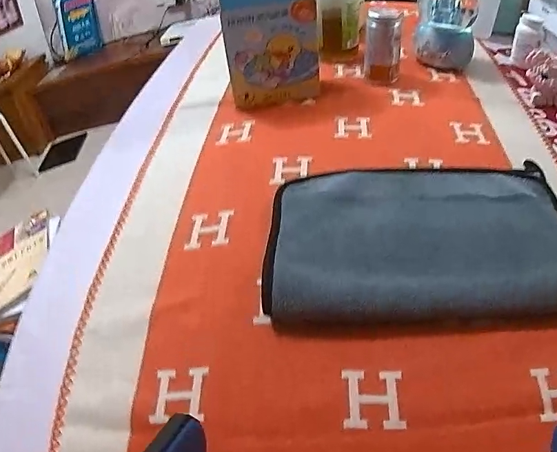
The distance between the lens and the can at pixel [382, 43] is 55.9 centimetres.
The distance of the blue duck box at pixel [274, 40] from the spot at [127, 319] is about 38.1 centimetres.
Of the snow globe at pixel [444, 27] and the towel at pixel [424, 242], the one in front from the camera's view is the towel.
From where the picture was taken, the spot at [127, 319] is about 36.8 centimetres away.
Looking at the spot at [244, 12] and the bottle at pixel [341, 12], the camera sits closer to the spot at [244, 12].
